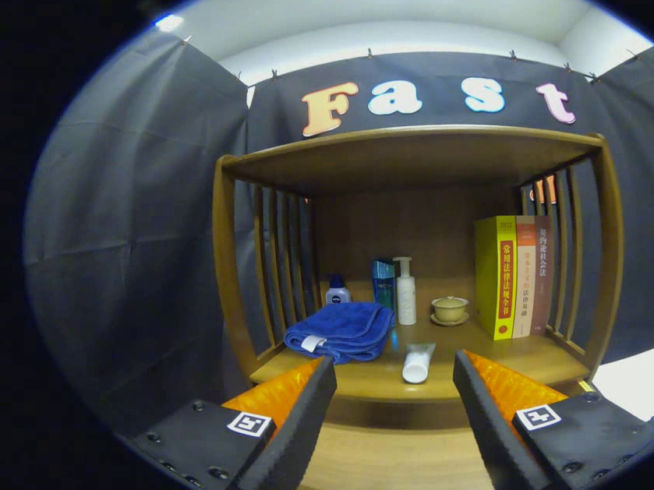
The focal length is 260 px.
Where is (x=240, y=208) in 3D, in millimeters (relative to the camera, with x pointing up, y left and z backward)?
(184, 390, -1079)

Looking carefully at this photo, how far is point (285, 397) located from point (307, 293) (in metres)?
0.55

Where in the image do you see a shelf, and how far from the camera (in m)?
(409, 149), 0.335 m

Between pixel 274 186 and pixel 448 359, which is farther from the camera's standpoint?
pixel 274 186

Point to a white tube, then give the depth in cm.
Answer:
(418, 363), 31.4 cm

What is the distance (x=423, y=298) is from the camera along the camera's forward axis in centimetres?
61.0

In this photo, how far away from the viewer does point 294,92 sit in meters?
1.12

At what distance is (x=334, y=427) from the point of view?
0.34m

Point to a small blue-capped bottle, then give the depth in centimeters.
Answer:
[337,289], 65.1 centimeters

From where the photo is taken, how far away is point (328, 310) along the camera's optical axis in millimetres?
534

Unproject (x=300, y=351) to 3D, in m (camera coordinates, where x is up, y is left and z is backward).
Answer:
(-0.230, 0.061, -0.450)

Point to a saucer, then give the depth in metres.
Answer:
(450, 322), 0.515 metres

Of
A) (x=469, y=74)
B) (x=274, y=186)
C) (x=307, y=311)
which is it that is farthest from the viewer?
(x=469, y=74)

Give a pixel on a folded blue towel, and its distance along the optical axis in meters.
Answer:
(341, 329), 0.444 meters

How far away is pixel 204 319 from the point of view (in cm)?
85.3

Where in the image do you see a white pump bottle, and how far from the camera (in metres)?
(405, 290), 0.579 metres

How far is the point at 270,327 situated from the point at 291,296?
0.11 m

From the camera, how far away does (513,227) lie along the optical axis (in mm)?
380

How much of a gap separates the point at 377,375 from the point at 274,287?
278 millimetres

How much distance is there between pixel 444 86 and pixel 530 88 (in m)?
0.48

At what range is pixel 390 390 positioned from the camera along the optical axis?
302 mm

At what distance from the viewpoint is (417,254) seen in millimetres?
616

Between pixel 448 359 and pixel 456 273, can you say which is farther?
pixel 456 273
